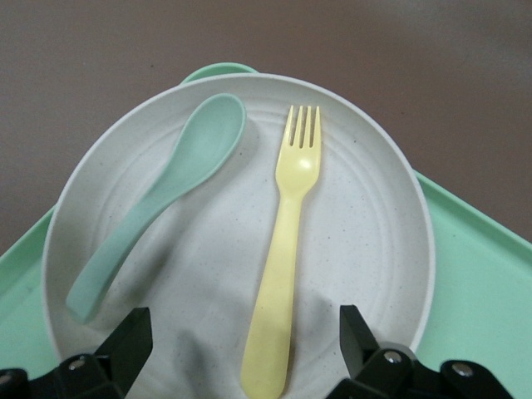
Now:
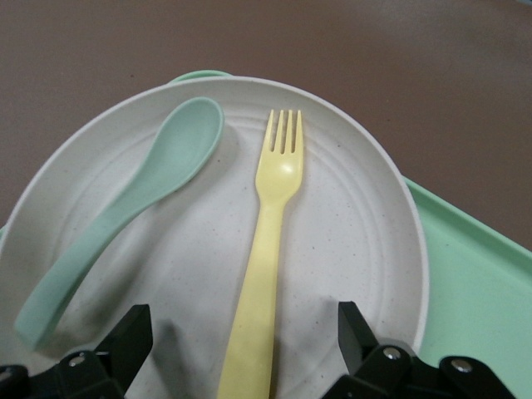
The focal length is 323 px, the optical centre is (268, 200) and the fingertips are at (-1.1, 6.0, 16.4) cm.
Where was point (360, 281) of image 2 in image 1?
[371, 269]
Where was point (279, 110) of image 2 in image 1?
[299, 105]
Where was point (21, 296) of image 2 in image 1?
[69, 277]
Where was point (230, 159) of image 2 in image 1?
[251, 152]
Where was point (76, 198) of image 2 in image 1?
[110, 188]
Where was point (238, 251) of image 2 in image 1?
[259, 239]
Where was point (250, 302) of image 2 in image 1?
[271, 286]
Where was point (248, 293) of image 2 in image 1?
[269, 277]
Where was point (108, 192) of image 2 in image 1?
[139, 183]
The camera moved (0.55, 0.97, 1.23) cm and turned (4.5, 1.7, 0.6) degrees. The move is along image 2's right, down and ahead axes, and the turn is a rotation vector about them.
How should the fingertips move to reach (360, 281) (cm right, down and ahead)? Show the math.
Match in image 1: (371, 269)
Lens distortion: small
Corrected for the turn = (371, 269) rotated by (-4.5, -1.7, -0.6) degrees = (363, 294)
Disparity in y = 294 - 281 = 13 px
Pixels from centre = 294 - 200 = 94 px
Depth = (focal length * move down - pixels from centre * move ahead) / disparity = (323 * 0.97 - 94 * 1.23) / 13 = (313.31 - 115.62) / 13 = 197.69 / 13 = 15.2 cm
Right of the camera = (x - centre x) * depth / focal length = (360 - 268) * 15.2 / 323 = 4.3 cm
Down from the camera = (y - centre y) * depth / focal length = (281 - 200) * 15.2 / 323 = 3.8 cm
Offset = (right, down, depth) - fingertips = (4.3, 3.8, 15.2) - (-1.1, 6.0, 16.4) = (5.4, -2.2, -1.2) cm
Between the fingers? no
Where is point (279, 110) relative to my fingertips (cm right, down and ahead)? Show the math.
Match in image 1: (299, 105)
Lens distortion: small
Corrected for the turn = (299, 105) rotated by (-4.5, -1.7, -0.6) degrees = (288, 132)
Disparity in y = 132 - 110 = 22 px
Pixels from centre = 132 - 200 = -68 px
Depth = (focal length * move down - pixels from centre * move ahead) / disparity = (323 * 0.97 - (-68) * 1.23) / 22 = (313.31 - (-83.64)) / 22 = 396.95 / 22 = 18.0 cm
Right of the camera = (x - centre x) * depth / focal length = (279 - 268) * 18.0 / 323 = 0.6 cm
Down from the camera = (y - centre y) * depth / focal length = (110 - 200) * 18.0 / 323 = -5.0 cm
Offset = (right, down, depth) - fingertips = (0.6, -5.0, 18.0) - (-1.1, 6.0, 16.4) = (1.7, -11.0, 1.6) cm
Between the fingers? no
